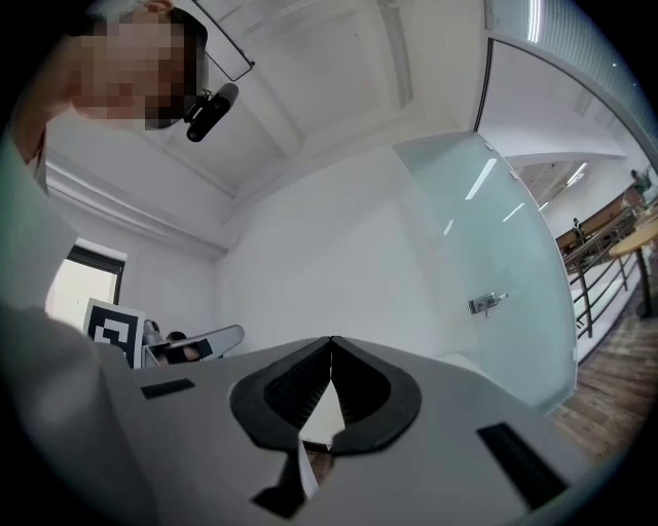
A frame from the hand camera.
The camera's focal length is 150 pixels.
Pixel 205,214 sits 168 centimetres from the camera.
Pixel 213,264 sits 174 centimetres from the camera.
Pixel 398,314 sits 90 centimetres from the camera.
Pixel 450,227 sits 87 centimetres from the camera.
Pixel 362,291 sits 101 centimetres from the camera.
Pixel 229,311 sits 142 centimetres from the camera.
